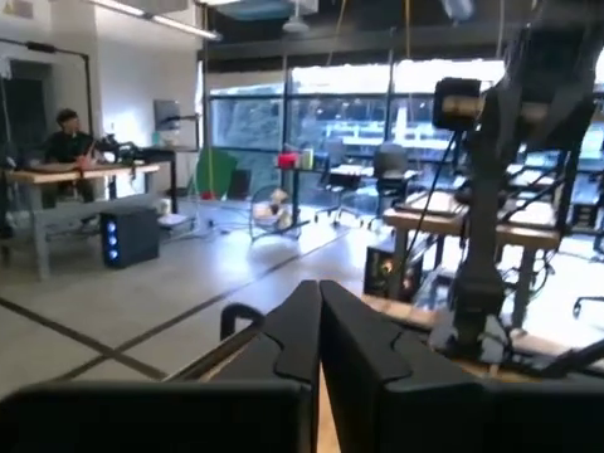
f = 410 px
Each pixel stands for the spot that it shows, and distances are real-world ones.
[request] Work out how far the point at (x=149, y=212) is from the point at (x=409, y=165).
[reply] around 2.77m
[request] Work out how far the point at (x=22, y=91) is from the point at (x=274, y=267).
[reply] around 3.49m
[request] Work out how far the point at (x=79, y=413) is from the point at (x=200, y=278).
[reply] around 3.65m
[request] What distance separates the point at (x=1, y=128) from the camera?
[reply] around 4.36m
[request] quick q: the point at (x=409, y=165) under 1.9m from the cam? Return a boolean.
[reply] false
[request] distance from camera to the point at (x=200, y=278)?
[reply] around 3.55m
